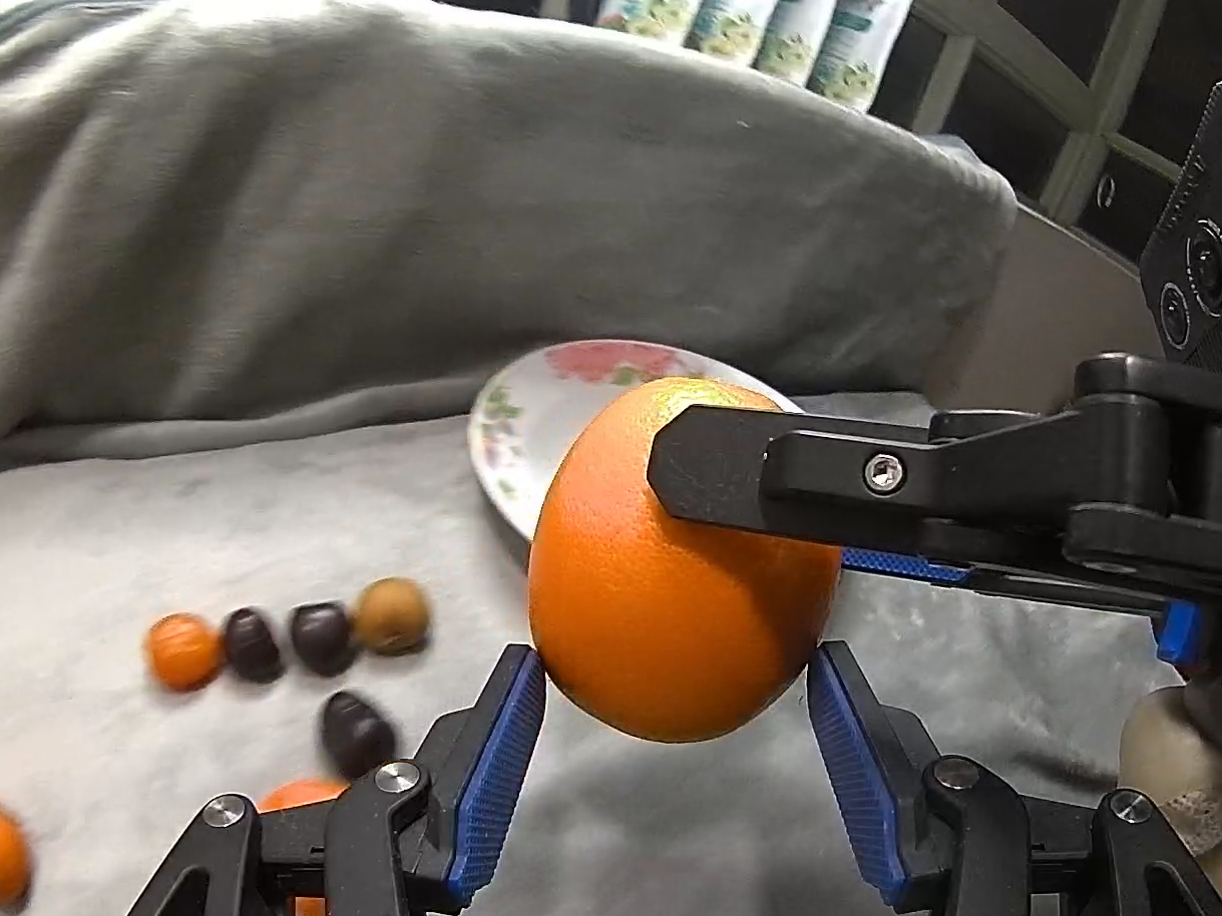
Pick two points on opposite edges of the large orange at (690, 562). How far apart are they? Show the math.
Real size ≈ 5.5 cm
Endpoints: (539, 520), (830, 601)
Apparent size = sqrt((830 - 539)^2 + (601 - 520)^2) = 302 px
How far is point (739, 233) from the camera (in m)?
0.311
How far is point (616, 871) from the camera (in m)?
0.159
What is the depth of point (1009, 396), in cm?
59.5
